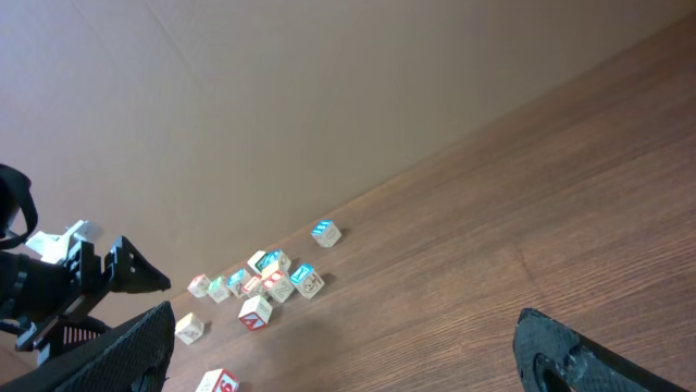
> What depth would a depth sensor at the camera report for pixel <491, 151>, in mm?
about 509mm
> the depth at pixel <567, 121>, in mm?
about 465mm
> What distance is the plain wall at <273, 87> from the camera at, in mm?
about 568mm
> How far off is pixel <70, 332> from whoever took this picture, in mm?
about 370mm
